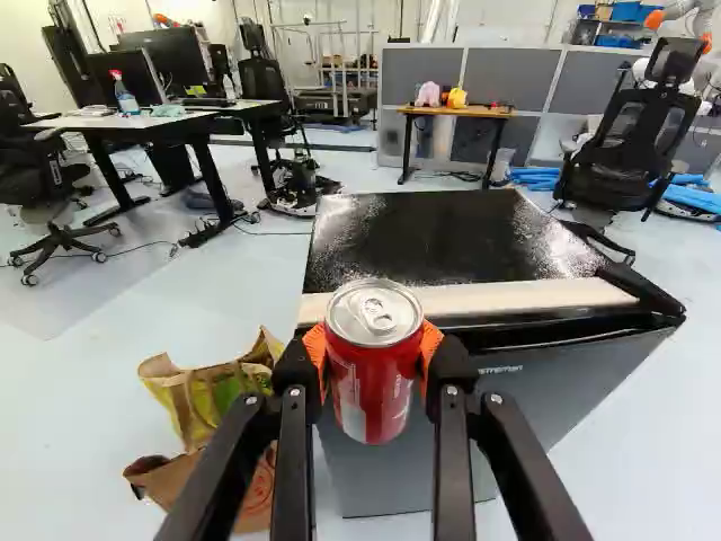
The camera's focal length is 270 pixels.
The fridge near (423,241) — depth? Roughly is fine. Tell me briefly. 447 mm.
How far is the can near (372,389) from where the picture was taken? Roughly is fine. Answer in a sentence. That's 151 mm.
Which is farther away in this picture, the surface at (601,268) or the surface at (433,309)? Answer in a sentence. I'd go with the surface at (601,268).
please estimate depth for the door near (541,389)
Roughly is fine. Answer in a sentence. The depth is 375 mm.
